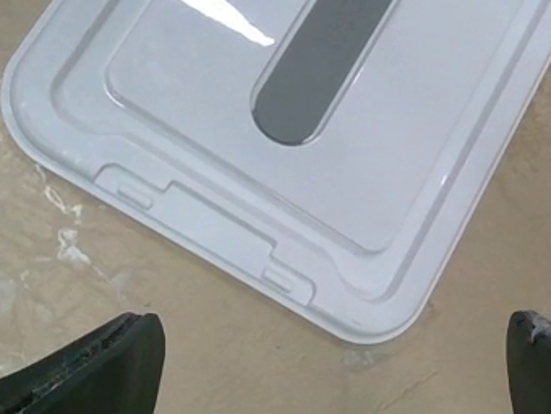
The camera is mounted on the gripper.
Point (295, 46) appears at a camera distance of 32.8 centimeters.
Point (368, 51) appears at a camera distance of 33.5 centimeters.
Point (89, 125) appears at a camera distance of 30.7 centimeters.
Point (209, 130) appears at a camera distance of 31.7 centimeters.
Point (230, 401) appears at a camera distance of 32.7 centimeters.
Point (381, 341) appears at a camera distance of 33.4 centimeters.
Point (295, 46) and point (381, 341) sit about 14.6 centimeters from each other.
